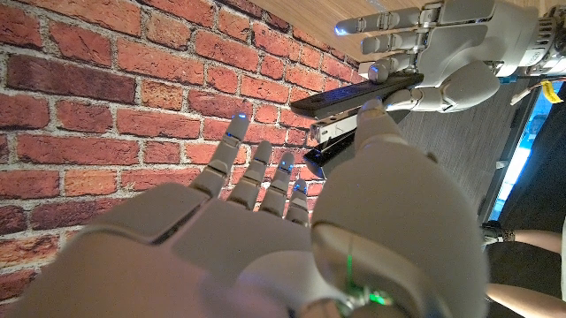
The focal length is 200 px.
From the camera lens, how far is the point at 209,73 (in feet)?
1.749

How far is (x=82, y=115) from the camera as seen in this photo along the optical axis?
418mm

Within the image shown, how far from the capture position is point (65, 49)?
38.3cm

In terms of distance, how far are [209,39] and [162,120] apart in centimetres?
23.0

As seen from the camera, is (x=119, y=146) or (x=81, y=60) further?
(x=119, y=146)

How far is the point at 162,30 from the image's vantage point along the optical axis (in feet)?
1.501

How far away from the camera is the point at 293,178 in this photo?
2.611 feet

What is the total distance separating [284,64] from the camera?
0.653 metres

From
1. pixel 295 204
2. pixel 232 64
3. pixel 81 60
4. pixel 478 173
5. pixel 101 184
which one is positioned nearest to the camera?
pixel 295 204

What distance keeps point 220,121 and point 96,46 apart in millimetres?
283

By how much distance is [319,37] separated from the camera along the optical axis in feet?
2.243

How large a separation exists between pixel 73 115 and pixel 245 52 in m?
0.417

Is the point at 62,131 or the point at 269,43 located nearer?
the point at 62,131

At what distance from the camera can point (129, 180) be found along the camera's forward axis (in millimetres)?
492

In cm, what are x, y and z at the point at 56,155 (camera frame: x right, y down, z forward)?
(-47.9, -1.9, 41.1)

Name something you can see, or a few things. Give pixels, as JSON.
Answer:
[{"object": "stapler", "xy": [355, 100]}]

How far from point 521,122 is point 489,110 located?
17.6cm

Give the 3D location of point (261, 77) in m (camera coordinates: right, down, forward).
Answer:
(-0.078, -0.257, 0.619)
